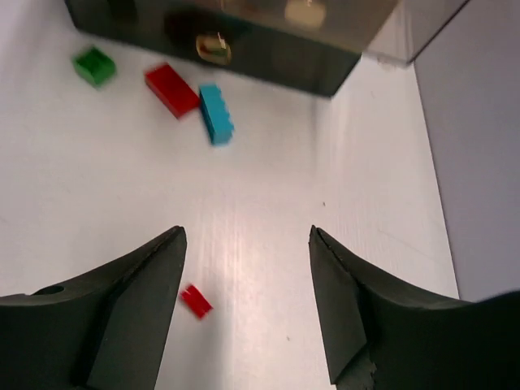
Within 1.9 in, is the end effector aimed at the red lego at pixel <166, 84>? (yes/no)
no
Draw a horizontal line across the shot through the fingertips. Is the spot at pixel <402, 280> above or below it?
below
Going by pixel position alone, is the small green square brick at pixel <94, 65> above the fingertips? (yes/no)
yes
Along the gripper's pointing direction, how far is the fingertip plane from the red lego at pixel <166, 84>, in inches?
around 9.3 in
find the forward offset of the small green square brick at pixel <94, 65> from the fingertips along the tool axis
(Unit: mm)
around 245 mm
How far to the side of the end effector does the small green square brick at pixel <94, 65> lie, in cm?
left: 17.4 cm
